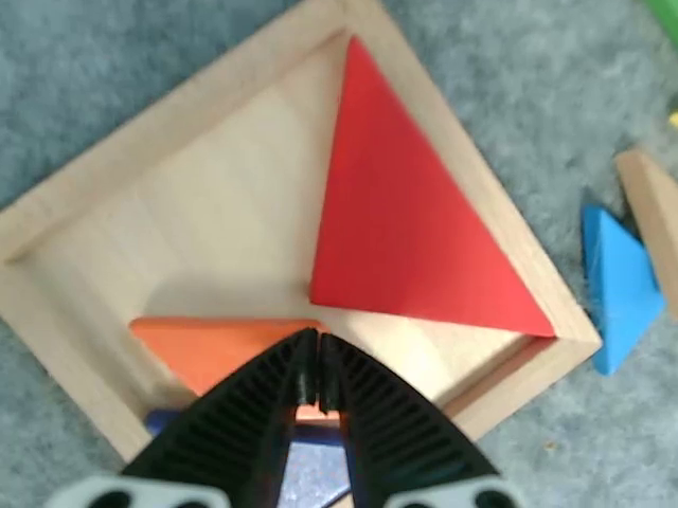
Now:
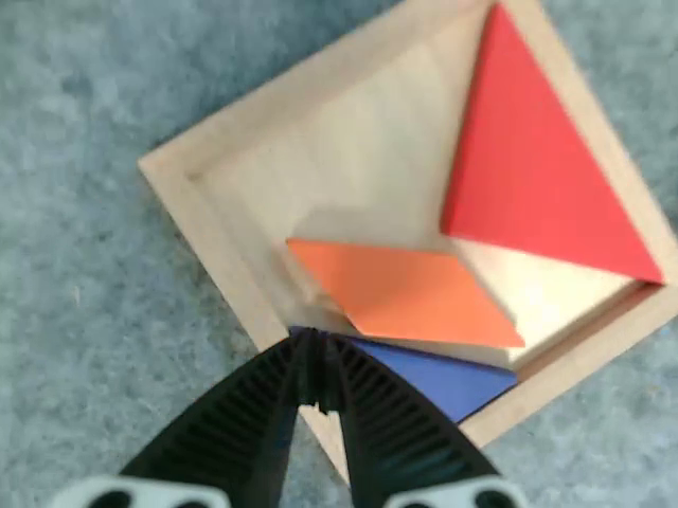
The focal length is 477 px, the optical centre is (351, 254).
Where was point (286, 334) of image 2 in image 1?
[139, 425]
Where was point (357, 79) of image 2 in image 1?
[200, 133]
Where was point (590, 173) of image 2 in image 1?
[469, 223]
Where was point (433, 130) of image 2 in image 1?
[296, 183]
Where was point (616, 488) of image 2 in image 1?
out of view
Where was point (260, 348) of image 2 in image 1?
[111, 442]
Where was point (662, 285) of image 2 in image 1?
[555, 338]
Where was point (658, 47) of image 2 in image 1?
[550, 68]
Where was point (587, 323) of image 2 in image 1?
[479, 378]
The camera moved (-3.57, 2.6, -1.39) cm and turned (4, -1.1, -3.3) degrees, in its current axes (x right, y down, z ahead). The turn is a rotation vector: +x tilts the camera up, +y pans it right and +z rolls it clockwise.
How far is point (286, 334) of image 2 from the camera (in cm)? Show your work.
In image 1: (139, 425)
Lens distortion: small
Without the rotation = (139, 425) rotated by (-4, 1.1, 3.3) degrees = (134, 449)
Parallax in x = 134 - 286 = -152 px
Pixels from centre = 134 - 351 = -217 px
Depth = (focal length * move right - pixels from centre * move ahead) / parallax = (477 * (-3.57) - (-217) * (-1.39)) / (-152) = (-1702.89 - 301.63) / (-152) = -2004.52 / (-152) = 13.2 cm
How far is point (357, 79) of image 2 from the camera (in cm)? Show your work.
In image 1: (200, 133)
Lens distortion: small
Without the rotation = (200, 133) rotated by (-4, 1.1, 3.3) degrees = (218, 160)
Parallax in x = 218 - 357 = -139 px
Pixels from centre = 218 - 351 = -133 px
Depth = (focal length * move right - pixels from centre * move ahead) / parallax = (477 * (-3.57) - (-133) * (-1.39)) / (-139) = (-1702.89 - 184.87) / (-139) = -1887.76 / (-139) = 13.6 cm
